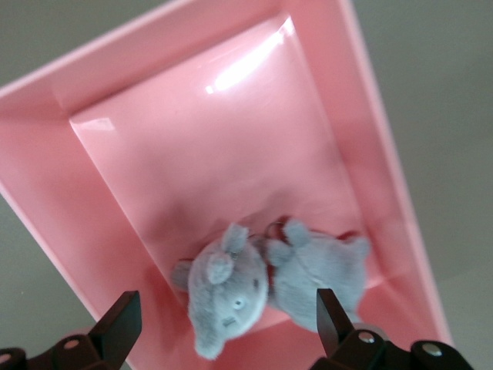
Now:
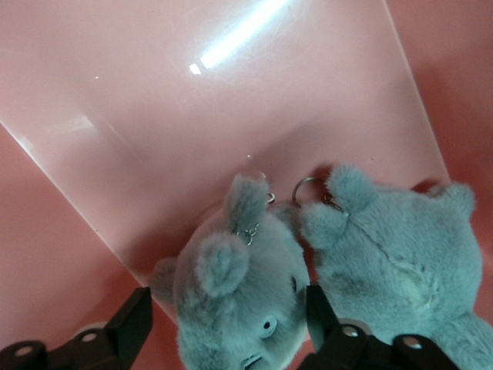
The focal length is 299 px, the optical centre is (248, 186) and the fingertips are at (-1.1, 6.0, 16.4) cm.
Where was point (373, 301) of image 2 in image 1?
[298, 299]
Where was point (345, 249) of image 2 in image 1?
[288, 268]
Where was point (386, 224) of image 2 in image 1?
[312, 257]
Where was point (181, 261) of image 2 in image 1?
[195, 265]
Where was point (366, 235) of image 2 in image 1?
[299, 261]
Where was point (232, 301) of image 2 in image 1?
[222, 288]
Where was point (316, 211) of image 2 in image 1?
[274, 244]
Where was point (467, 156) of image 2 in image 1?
[373, 222]
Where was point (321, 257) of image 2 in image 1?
[276, 271]
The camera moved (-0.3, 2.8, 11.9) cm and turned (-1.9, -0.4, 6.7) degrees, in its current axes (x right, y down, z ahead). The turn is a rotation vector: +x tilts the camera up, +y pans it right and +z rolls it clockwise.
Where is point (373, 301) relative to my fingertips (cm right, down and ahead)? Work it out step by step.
In image 1: (298, 299)
Lens distortion: small
With the camera's turn undone = (298, 299) rotated by (1.9, 0.4, -6.7) degrees = (312, 281)
Shift in x = 312 − 373 = -61 px
Pixels from centre = 312 − 248 = 64 px
Depth = (focal length × move right − pixels from centre × move ahead) ÷ shift = (299 × (-0.3) − 64 × 11.9) ÷ (-61) = (-89.7 − 761.6) ÷ (-61) = -851.3 ÷ (-61) = 14.0 cm
Right of the camera = (x − centre x) × depth ÷ focal length = (373 − 248) × 14.0 ÷ 299 = 5.9 cm
Down from the camera = (y − centre y) × depth ÷ focal length = (301 − 186) × 14.0 ÷ 299 = 5.4 cm
Offset = (right, down, depth) − fingertips = (5.9, 5.4, 14.0) − (-1.1, 6.0, 16.4) = (7.0, -0.6, -2.4) cm
Is that point where the fingertips would close? no
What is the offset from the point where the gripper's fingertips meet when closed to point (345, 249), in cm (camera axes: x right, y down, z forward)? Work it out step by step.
In image 1: (288, 268)
Lens distortion: small
With the camera's turn undone = (288, 268) rotated by (1.9, 0.4, -6.7) degrees = (298, 252)
Shift in x = 298 − 345 = -47 px
Pixels from centre = 298 − 248 = 50 px
Depth = (focal length × move right − pixels from centre × move ahead) ÷ shift = (299 × (-0.3) − 50 × 11.9) ÷ (-47) = (-89.7 − 595) ÷ (-47) = -684.7 ÷ (-47) = 14.6 cm
Right of the camera = (x − centre x) × depth ÷ focal length = (345 − 248) × 14.6 ÷ 299 = 4.7 cm
Down from the camera = (y − centre y) × depth ÷ focal length = (249 − 186) × 14.6 ÷ 299 = 3.1 cm
Offset = (right, down, depth) − fingertips = (4.7, 3.1, 14.6) − (-1.1, 6.0, 16.4) = (5.8, -2.9, -1.8) cm
Is that point where the fingertips would close? no
